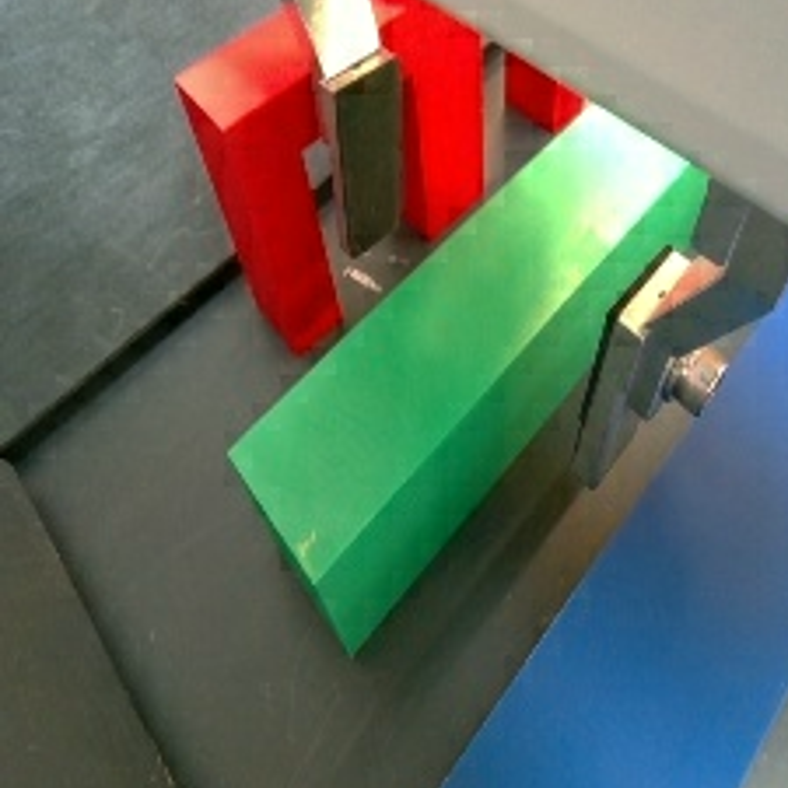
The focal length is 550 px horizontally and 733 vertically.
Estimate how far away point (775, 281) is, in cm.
8.0
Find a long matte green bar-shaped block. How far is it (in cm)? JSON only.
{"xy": [397, 436], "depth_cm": 13.1}
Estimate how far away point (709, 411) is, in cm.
12.6
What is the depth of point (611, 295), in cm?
16.8
